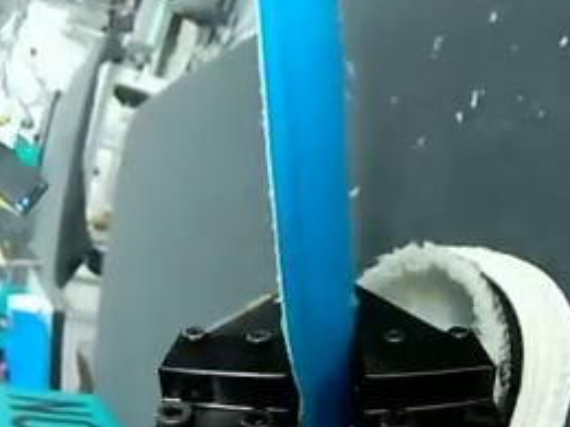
[INFO] distance camera to the point at (408, 349): 0.3 feet.
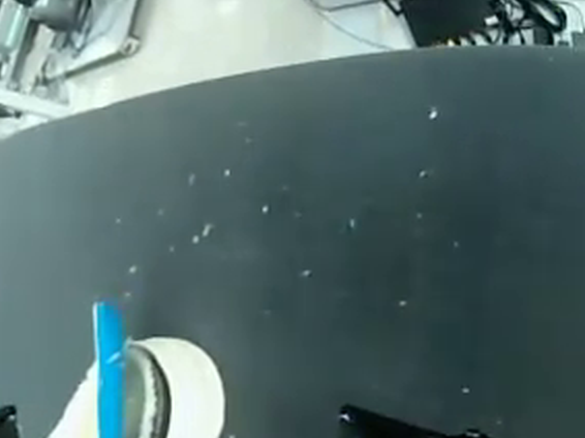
[INFO] distance camera to the point at (352, 329): 0.7 feet.
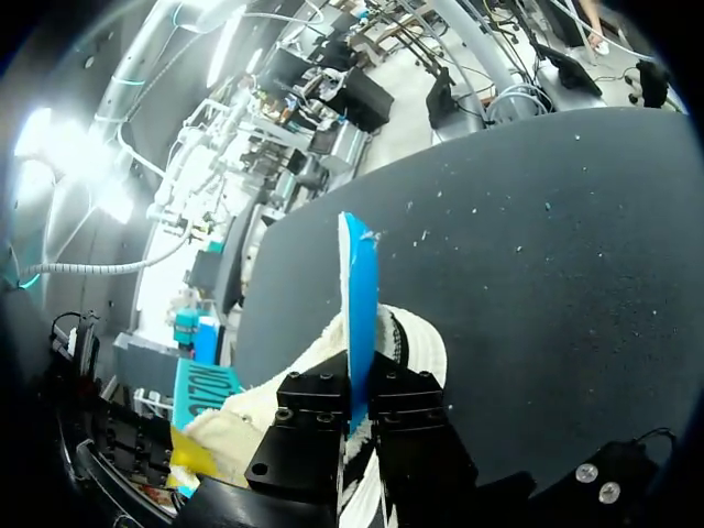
[INFO] distance camera to the point at (231, 160): 10.2 feet.
